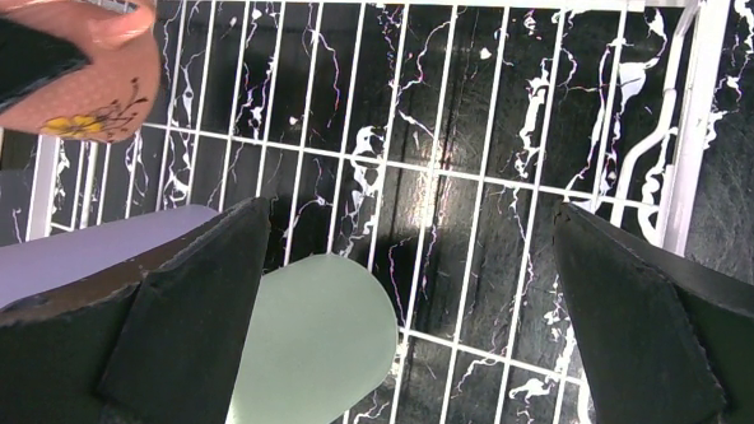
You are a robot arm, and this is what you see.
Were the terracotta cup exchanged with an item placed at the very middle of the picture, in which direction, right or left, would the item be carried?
Left

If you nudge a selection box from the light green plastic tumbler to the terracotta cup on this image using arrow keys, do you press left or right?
Left

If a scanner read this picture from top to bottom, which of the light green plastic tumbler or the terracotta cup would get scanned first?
The terracotta cup

